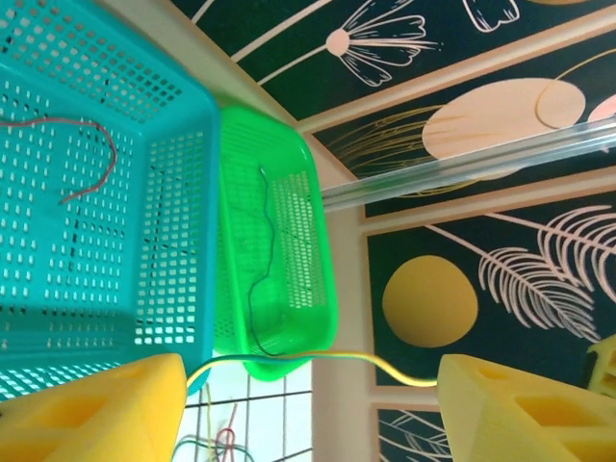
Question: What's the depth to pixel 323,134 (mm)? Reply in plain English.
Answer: The range from the camera to pixel 323,134 is 680 millimetres.

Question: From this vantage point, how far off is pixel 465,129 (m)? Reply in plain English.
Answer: Along the camera's viewing axis, pixel 465,129 is 0.66 metres out.

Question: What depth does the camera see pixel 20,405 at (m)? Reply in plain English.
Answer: The estimated depth of pixel 20,405 from the camera is 0.07 metres.

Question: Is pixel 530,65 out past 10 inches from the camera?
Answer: Yes

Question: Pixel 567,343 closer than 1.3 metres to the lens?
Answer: Yes

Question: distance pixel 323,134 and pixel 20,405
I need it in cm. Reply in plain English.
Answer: Pixel 20,405 lies at a distance from pixel 323,134 of about 65 centimetres.

